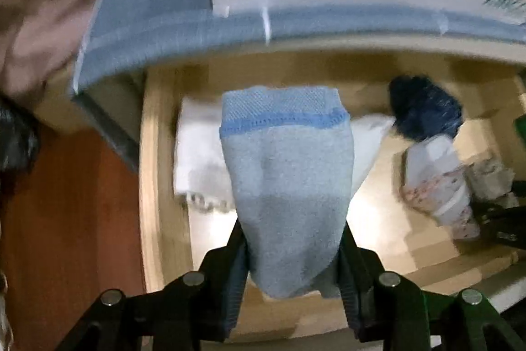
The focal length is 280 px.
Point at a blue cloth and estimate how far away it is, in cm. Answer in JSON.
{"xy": [286, 142], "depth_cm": 8.7}
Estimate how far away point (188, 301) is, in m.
0.066
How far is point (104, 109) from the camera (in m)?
0.187
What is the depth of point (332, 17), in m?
0.162
